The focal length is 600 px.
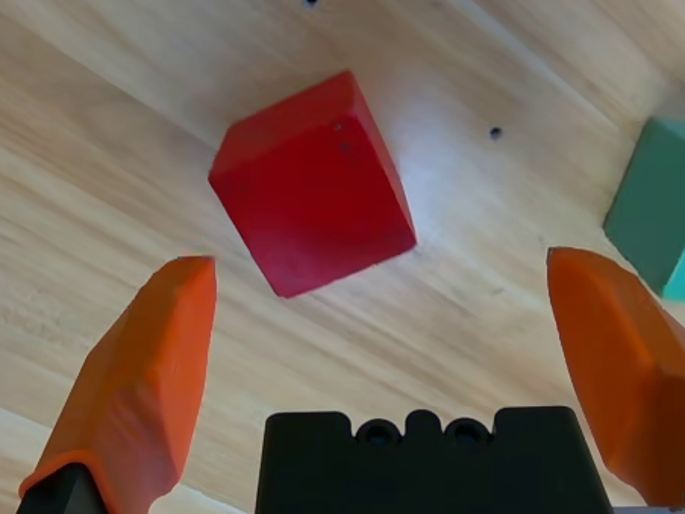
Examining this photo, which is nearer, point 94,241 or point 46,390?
point 94,241

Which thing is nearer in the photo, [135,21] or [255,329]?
[135,21]

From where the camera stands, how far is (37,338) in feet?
0.705

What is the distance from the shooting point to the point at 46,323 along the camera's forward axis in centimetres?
21.1

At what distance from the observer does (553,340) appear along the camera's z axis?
223 mm

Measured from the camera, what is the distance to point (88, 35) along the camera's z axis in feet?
0.531

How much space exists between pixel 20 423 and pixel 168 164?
0.431 ft

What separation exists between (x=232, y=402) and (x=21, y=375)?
3.10 inches

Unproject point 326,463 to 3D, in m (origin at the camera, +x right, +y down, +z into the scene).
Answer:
(-0.002, 0.026, 0.075)

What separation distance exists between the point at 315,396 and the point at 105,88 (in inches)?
5.27

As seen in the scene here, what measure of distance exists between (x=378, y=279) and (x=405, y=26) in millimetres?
84

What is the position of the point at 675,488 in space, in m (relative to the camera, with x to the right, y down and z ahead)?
(0.053, 0.037, 0.096)

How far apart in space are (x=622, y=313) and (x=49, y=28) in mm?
159

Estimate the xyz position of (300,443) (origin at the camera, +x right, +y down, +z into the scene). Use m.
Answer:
(-0.005, 0.024, 0.077)

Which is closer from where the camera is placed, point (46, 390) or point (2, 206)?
point (2, 206)

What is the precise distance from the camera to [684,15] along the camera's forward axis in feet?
0.538

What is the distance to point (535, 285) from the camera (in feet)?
0.689

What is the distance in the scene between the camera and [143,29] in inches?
6.36

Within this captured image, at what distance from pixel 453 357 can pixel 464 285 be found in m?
0.032

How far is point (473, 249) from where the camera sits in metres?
0.201

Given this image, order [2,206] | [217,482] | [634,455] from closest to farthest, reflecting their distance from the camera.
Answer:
[634,455], [2,206], [217,482]

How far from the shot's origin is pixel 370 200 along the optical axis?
0.474ft

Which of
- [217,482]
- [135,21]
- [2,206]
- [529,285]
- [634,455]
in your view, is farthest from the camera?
[217,482]
